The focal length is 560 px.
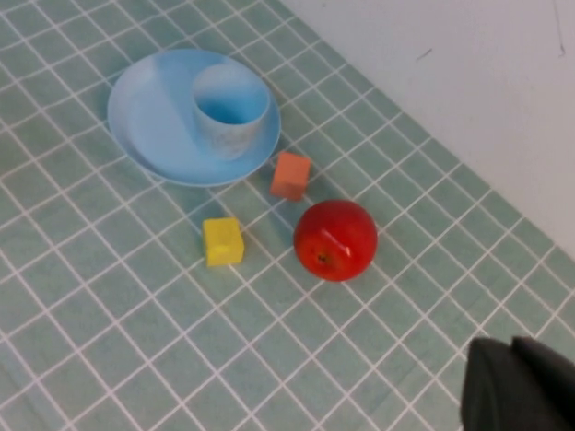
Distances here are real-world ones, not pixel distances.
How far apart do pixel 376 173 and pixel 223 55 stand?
9.47 inches

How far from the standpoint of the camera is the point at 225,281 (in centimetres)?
56.1

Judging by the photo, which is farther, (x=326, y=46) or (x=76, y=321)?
(x=326, y=46)

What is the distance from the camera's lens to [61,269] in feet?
1.754

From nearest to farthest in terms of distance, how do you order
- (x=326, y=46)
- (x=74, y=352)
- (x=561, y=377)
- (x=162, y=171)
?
(x=561, y=377) < (x=74, y=352) < (x=162, y=171) < (x=326, y=46)

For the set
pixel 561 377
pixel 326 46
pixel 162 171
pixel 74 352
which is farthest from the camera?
pixel 326 46

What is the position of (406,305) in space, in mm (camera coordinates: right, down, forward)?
(127, 96, 593)

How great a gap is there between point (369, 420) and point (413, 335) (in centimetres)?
10.1

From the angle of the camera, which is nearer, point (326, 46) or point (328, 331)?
point (328, 331)

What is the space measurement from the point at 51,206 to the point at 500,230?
0.501 metres

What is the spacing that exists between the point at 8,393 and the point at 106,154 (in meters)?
0.255

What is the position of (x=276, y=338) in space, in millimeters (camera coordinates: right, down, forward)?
(-10, 121, 546)

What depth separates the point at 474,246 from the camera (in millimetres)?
647

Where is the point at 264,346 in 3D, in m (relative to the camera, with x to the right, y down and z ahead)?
(-0.022, 0.128, 0.540)

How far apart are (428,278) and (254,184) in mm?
218

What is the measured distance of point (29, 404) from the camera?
477 mm

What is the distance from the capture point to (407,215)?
25.48 inches

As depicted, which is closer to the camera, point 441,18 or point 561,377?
point 561,377

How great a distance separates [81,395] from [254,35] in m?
0.476

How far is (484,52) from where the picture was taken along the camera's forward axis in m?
0.599

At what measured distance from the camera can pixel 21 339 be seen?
50.0cm

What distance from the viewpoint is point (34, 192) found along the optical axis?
56.5 centimetres

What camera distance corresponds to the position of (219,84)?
0.624 metres
